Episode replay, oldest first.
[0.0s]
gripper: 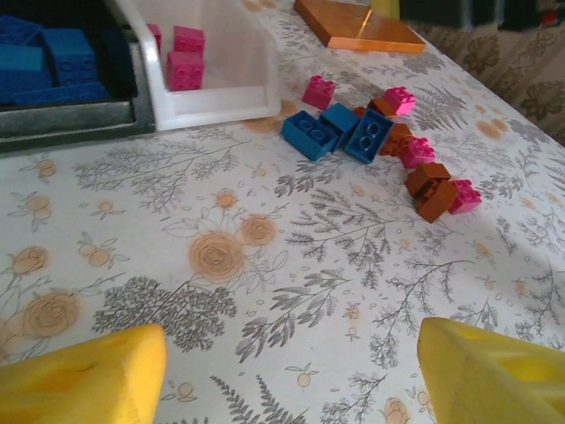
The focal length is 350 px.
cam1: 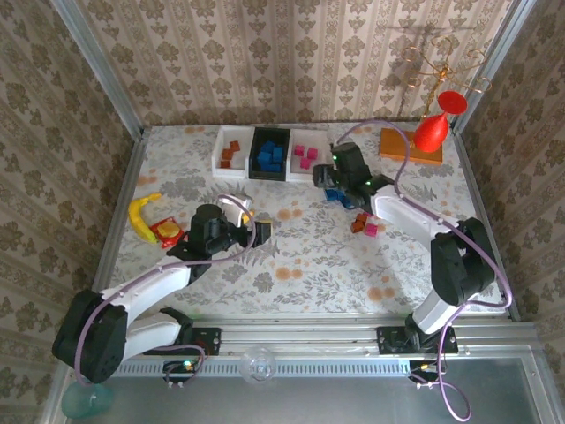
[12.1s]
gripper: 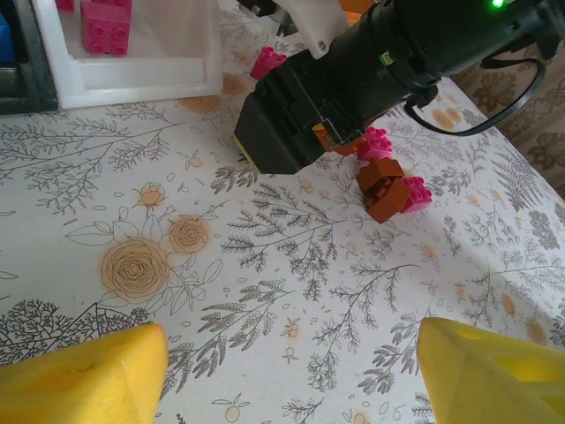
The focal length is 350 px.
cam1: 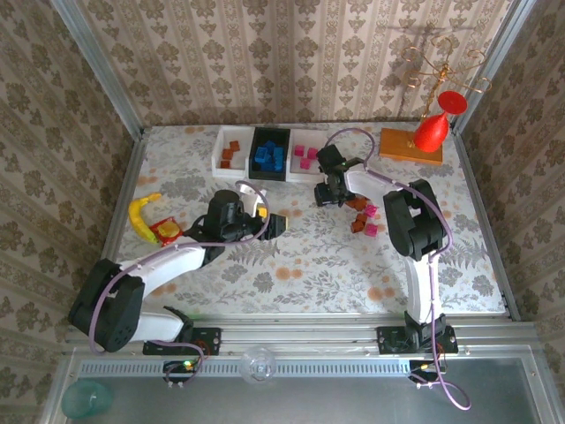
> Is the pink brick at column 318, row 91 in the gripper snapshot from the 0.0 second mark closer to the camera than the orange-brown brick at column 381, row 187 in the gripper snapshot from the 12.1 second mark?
No.
